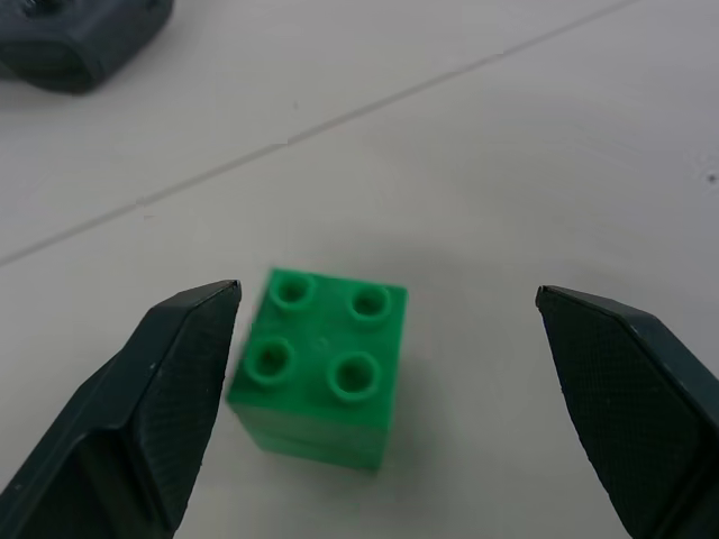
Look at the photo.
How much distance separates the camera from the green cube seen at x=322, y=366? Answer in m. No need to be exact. 0.09 m
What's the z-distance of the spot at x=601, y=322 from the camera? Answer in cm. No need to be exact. 8 cm
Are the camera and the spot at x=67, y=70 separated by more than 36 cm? no
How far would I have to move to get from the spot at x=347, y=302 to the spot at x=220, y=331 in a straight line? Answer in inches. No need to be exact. 1 in
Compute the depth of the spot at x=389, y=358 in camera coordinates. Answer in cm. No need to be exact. 9 cm
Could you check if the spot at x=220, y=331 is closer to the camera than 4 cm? no
